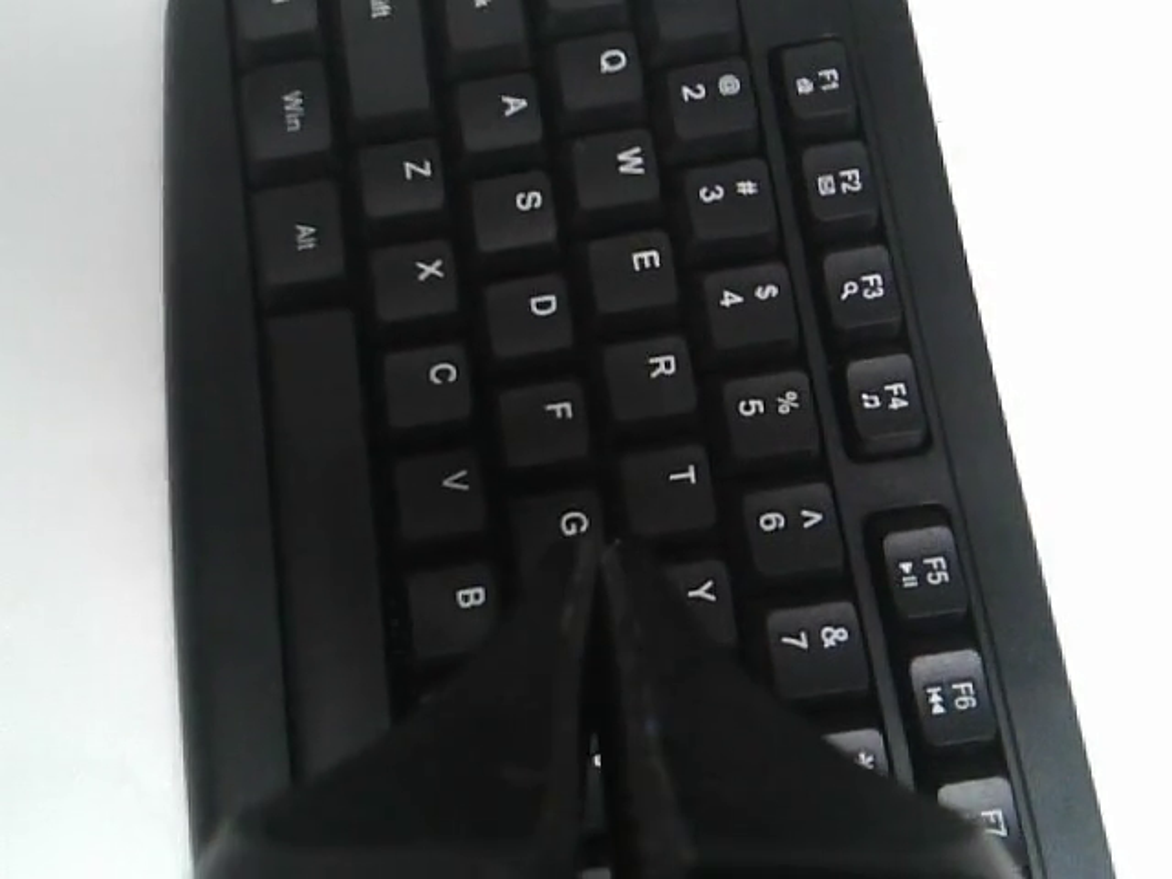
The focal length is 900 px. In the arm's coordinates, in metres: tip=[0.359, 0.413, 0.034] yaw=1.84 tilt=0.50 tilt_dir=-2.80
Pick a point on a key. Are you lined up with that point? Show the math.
Key: at (815, 641)
Going straight down, the gripper lands at: (598, 633)
Error right in the picture ≈ 0.034 m
Error up in the picture ≈ 0.000 m
Picture right, in the arm's axes = (cos(yaw), sin(yaw)) = (cos(1.84), sin(1.84)) = (-0.266, 0.964)
Picture up, in the arm's axes = (-sin(yaw), cos(yaw)) = (-0.964, -0.266)
Move = error right × picture right + error up × picture up = 0.034 × (-0.266, 0.964) + 0.000 × (-0.964, -0.266) = (-0.009, 0.033) m
Goal = tip + move = (0.359, 0.413) + (-0.009, 0.033) = (0.350, 0.446) m
Distance to move = √((-0.009)² + 0.033²) = 0.034 m
Lined up (within 0.02 m)? 0.034 ≥ 0.02, so no
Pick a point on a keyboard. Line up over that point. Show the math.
Keyboard: at (535, 273)
Going straight down, the gripper lands at: (598, 633)
Error right in the picture ≈ -0.011 m
Error up in the picture ≈ 0.060 m
Picture right, in the arm's axes = (cos(yaw), sin(yaw)) = (cos(1.84), sin(1.84)) = (-0.266, 0.964)
Picture up, in the arm's axes = (-sin(yaw), cos(yaw)) = (-0.964, -0.266)
Move = error right × picture right + error up × picture up = -0.011 × (-0.266, 0.964) + 0.060 × (-0.964, -0.266) = (-0.055, -0.027) m
Goal = tip + move = (0.359, 0.413) + (-0.055, -0.027) = (0.304, 0.386) m
Distance to move = √((-0.055)² + (-0.027)²) = 0.061 m
Lined up before the move (within 0.02 m)? 0.061 ≥ 0.02, so no
